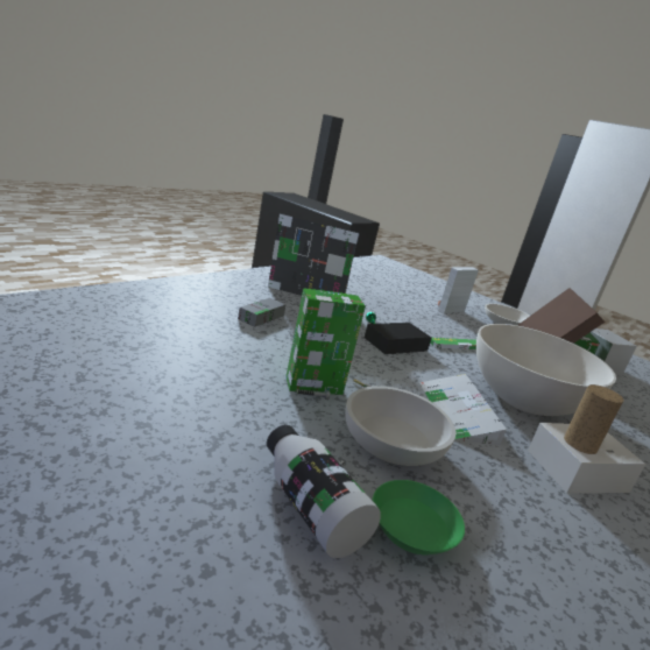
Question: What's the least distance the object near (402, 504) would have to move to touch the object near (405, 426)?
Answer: 2.3 cm

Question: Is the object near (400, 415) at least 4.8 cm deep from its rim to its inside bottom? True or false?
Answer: false

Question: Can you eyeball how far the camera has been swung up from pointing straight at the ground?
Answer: 68°

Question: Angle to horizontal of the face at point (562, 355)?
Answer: 72°

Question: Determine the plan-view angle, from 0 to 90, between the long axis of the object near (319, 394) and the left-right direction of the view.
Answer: 7°

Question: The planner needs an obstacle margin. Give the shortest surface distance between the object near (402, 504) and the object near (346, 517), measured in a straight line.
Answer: 0.8 cm

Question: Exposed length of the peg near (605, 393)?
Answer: 6.6 cm

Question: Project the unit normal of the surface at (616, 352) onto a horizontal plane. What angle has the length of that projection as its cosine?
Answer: 0°

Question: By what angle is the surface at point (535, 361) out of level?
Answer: 57°

